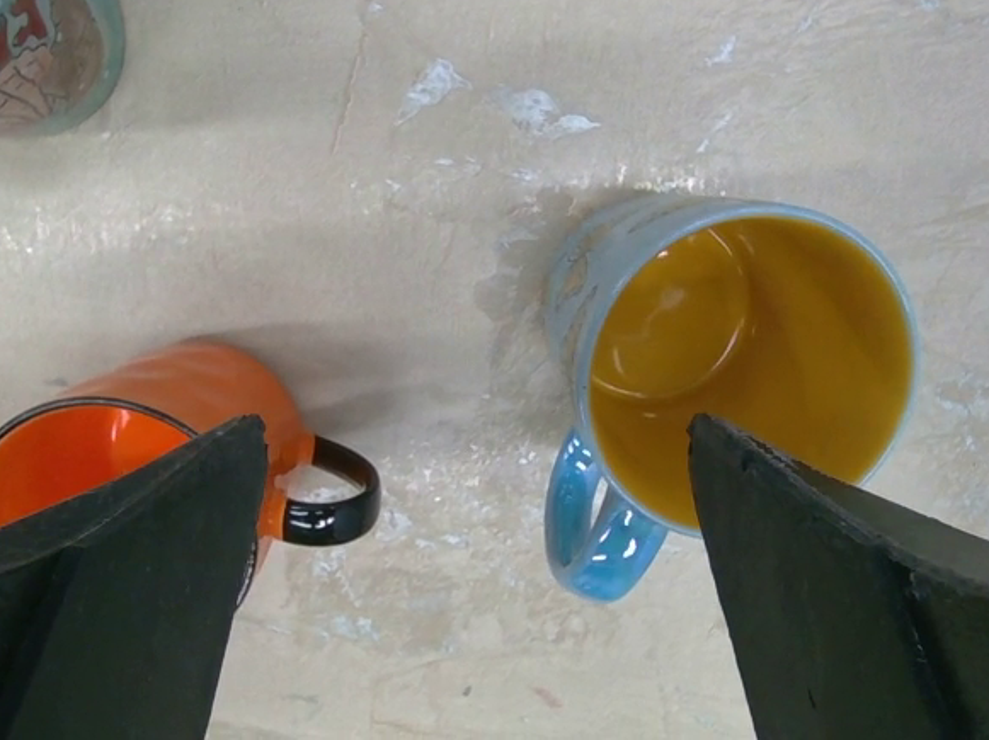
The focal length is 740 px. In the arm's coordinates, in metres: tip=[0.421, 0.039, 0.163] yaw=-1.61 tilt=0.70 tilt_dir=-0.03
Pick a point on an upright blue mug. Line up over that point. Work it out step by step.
Upright blue mug: at (743, 358)
Where the gripper would land: (475, 363)
Offset right in the picture ≈ 0.101 m
Offset up in the picture ≈ 0.005 m
Picture right, in the arm's axes = (cos(yaw), sin(yaw)) = (cos(-1.61), sin(-1.61)) = (-0.039, -0.999)
Picture up, in the arm's axes = (-sin(yaw), cos(yaw)) = (0.999, -0.039)
Move = offset right · picture right + offset up · picture up = 0.101 · (-0.039, -0.999) + 0.005 · (0.999, -0.039) = (0.001, -0.101) m
New position = tip + move = (0.421, 0.039) + (0.001, -0.101) = (0.422, -0.062) m
Distance to move = √(0.001² + (-0.101)²) = 0.101 m
Lined up before the move (within 0.02 m)? 0.101 ≥ 0.02, so no
